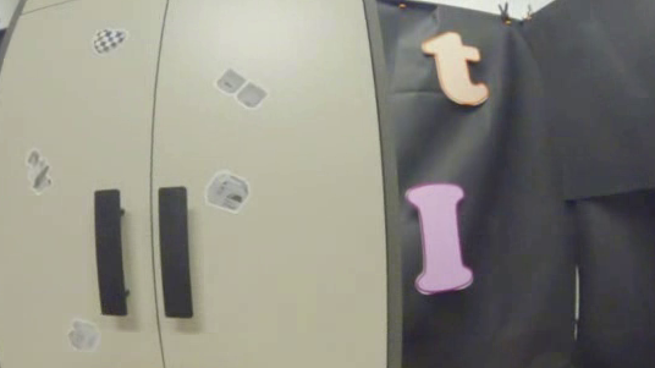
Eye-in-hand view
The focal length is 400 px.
Prompt: The surface at <111, 58> and the surface at <187, 275>: distance? Round it.
Response: The surface at <111, 58> and the surface at <187, 275> are 32cm apart.

Prompt: The surface at <161, 340> and the surface at <543, 32>: distance? Round it.
Response: The surface at <161, 340> and the surface at <543, 32> are 140cm apart.

Prompt: The surface at <245, 16> and the surface at <601, 224>: distance? Round it.
Response: The surface at <245, 16> and the surface at <601, 224> are 104cm apart.

Prompt: Compared with the surface at <245, 16>, is the surface at <543, 32> farther from the camera? Reply YES or NO.
Response: YES

Prompt: Tell which is farther away: the surface at <183, 280> or the surface at <111, 58>.
Response: Between the surface at <183, 280> and the surface at <111, 58>, the object deeper in the scene is the surface at <111, 58>.

Prompt: Between the surface at <601, 224> and the surface at <161, 340>, what's closest to the camera?
Response: Weighing the surface at <601, 224> against the surface at <161, 340> for camera distance, the nearer is the surface at <161, 340>.

Prompt: Taking 87cm as the threshold, is the surface at <187, 275> beyond it from the camera? Reply YES or NO.
Response: NO

